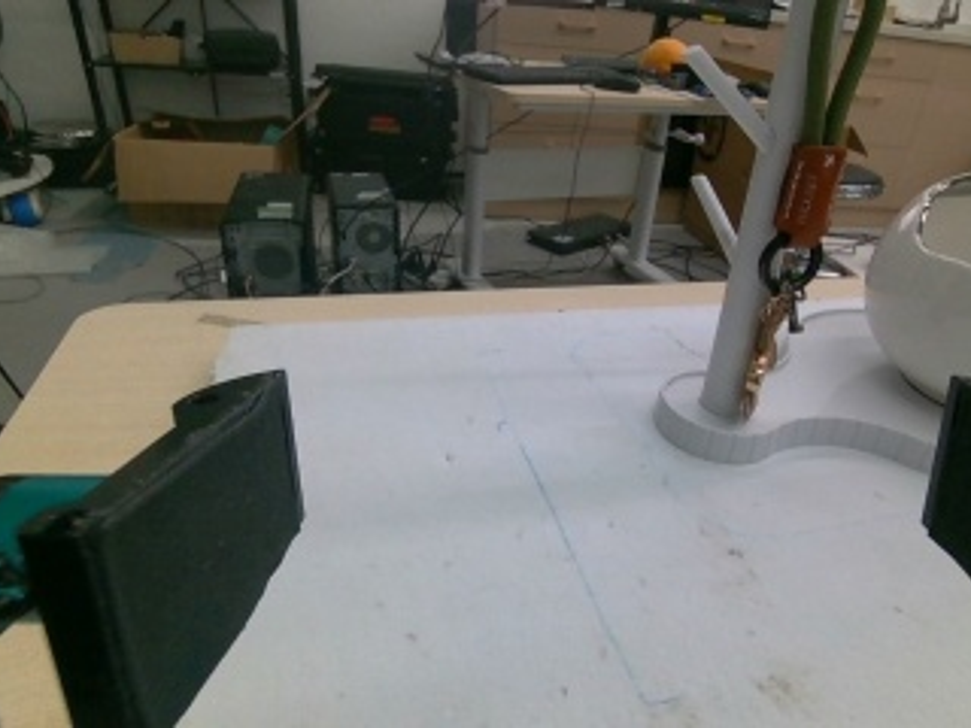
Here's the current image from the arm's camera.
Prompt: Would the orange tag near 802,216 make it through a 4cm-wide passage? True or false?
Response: True

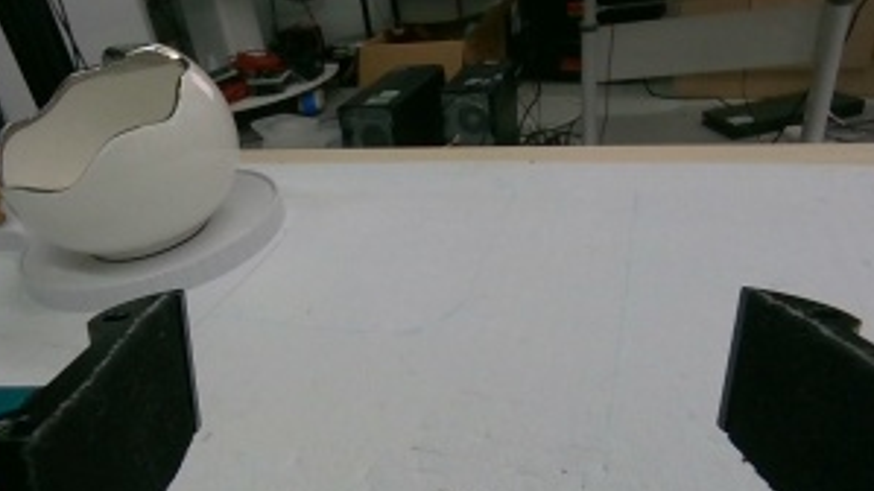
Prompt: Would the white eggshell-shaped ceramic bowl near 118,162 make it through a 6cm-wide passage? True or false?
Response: False

